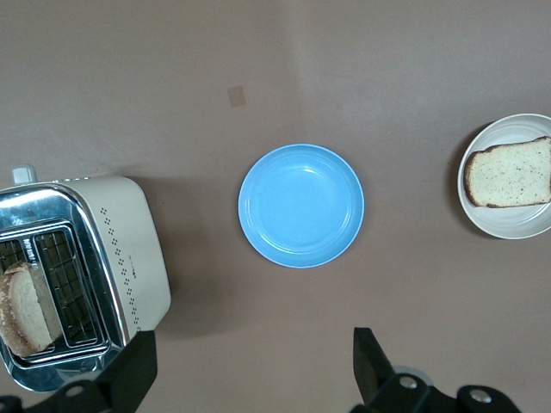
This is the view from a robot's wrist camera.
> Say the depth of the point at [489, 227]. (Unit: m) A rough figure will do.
The depth of the point at [489, 227] is 0.54 m.
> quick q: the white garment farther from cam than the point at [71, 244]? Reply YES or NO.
I don't see the white garment anywhere in the frame.
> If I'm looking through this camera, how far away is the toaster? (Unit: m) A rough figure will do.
Along the camera's viewing axis, the toaster is 0.43 m out.
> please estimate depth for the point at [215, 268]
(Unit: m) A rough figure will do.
The point at [215, 268] has a depth from the camera of 0.57 m.
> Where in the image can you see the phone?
The camera can't see the phone from here.
